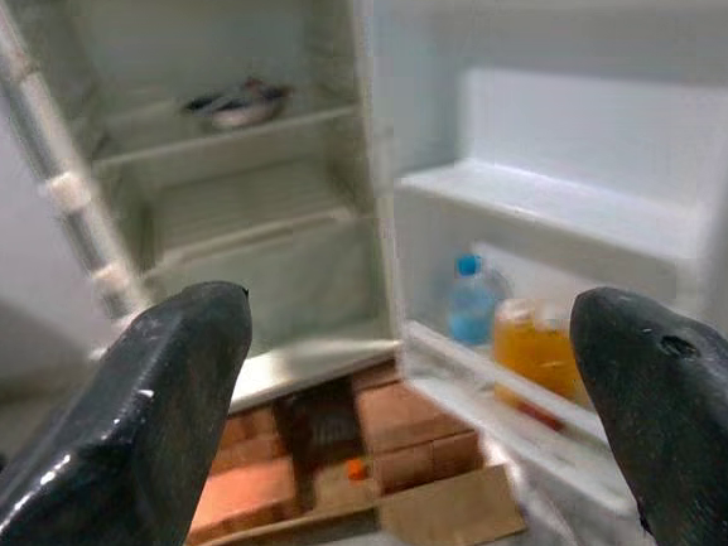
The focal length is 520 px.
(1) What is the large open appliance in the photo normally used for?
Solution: It is normally used to keep food and drinks cold.
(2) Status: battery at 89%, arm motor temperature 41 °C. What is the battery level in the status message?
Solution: The battery level is 89%.
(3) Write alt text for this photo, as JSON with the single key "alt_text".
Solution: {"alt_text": "A robot gripper's view of an open, mostly empty refrigerator with bottles in the door"}
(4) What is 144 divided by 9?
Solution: 16
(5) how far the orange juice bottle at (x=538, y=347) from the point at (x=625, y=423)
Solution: 54.7 cm.
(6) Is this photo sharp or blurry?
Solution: Fairly blurry
